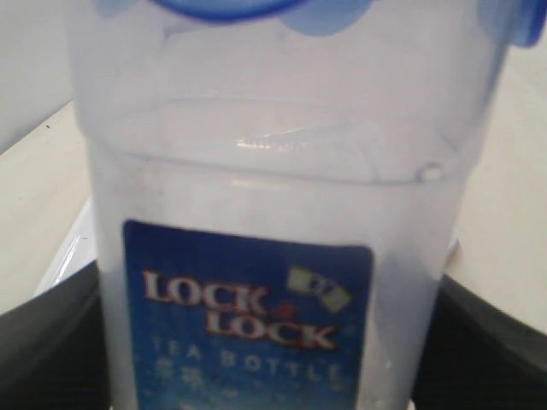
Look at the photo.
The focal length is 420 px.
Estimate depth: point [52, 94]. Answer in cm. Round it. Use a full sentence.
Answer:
Point [52, 94] appears at a camera distance of 63 cm.
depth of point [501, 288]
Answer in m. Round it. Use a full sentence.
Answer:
The z-distance from the camera to point [501, 288] is 0.22 m.
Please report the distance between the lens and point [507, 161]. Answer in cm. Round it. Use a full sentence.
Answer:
In this image, the depth of point [507, 161] is roughly 31 cm.
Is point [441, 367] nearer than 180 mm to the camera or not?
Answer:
yes
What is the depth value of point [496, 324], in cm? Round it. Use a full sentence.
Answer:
Point [496, 324] lies at roughly 8 cm from the camera.
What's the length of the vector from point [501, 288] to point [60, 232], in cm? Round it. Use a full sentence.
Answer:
The straight-line distance between point [501, 288] and point [60, 232] is 32 cm.
